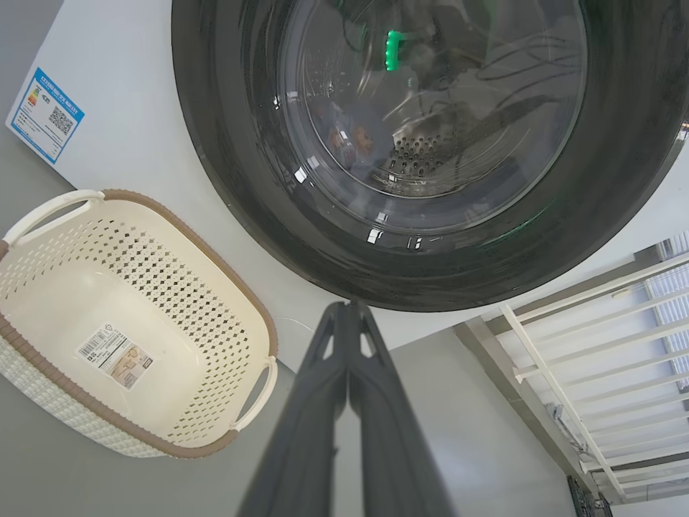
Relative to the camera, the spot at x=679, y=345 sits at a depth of 110.9 cm.
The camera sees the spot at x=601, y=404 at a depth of 138.0 cm.
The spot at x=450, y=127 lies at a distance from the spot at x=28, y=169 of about 51.5 cm.
